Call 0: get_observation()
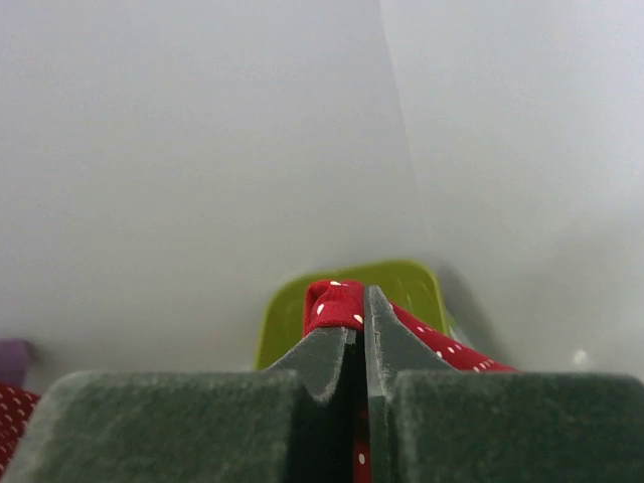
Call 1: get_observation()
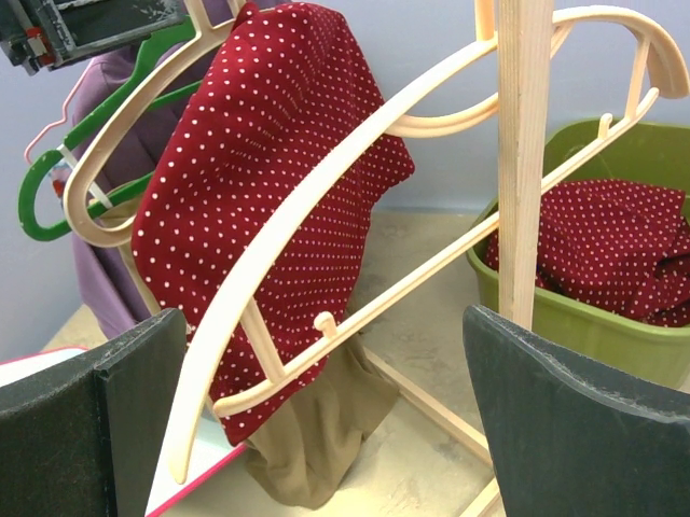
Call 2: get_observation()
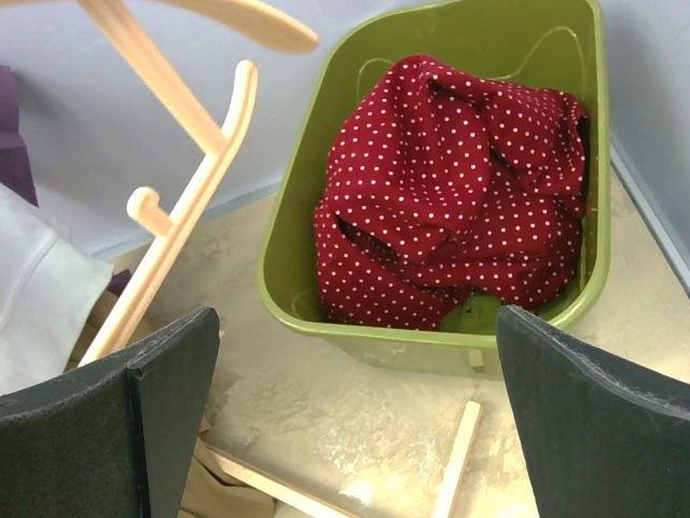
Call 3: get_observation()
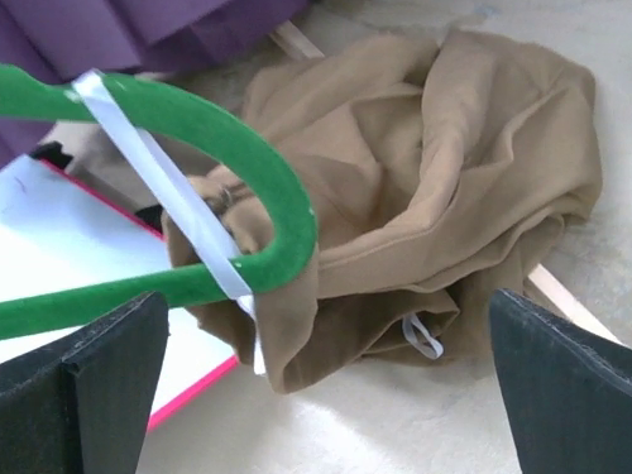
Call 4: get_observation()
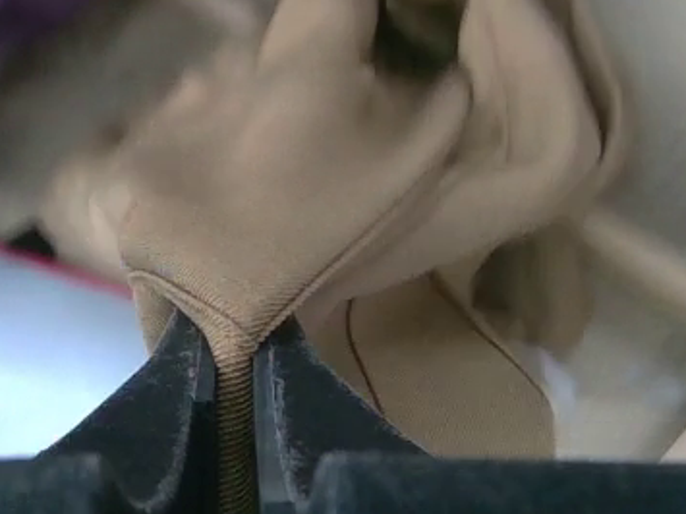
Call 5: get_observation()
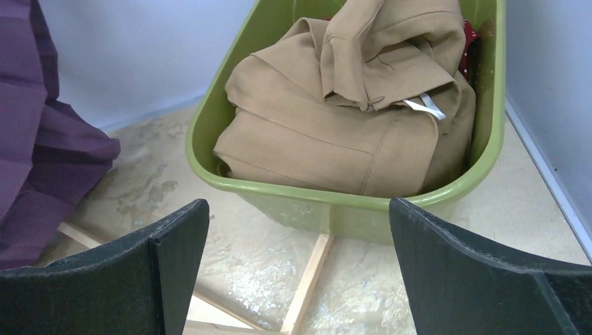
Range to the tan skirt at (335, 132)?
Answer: About 26.7 cm
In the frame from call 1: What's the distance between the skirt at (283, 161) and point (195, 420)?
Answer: About 26.8 cm
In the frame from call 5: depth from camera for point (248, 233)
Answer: About 42.4 cm
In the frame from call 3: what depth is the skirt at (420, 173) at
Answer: About 29.8 cm
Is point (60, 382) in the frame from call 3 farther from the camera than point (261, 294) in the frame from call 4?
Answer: No
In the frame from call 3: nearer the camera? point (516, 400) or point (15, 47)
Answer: Point (516, 400)
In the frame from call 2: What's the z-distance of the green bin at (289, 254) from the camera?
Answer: About 44.4 cm
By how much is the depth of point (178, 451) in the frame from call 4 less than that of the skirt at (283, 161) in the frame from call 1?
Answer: 32.9 cm
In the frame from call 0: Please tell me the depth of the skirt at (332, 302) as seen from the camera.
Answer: About 12.4 cm
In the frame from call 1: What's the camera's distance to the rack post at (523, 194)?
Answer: About 25.6 cm
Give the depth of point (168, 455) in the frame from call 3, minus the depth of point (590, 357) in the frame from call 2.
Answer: 28.7 cm
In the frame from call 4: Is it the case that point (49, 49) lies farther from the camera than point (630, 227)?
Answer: Yes
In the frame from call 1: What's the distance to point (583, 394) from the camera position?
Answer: About 8.1 cm
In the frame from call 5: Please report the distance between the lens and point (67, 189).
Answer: About 52.3 cm
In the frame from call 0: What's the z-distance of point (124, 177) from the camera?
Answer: About 58.3 cm
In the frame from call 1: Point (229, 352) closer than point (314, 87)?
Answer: Yes
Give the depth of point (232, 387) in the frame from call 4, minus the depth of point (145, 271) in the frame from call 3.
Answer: -30.4 cm
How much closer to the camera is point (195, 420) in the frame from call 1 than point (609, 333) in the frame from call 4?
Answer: 20.7 cm
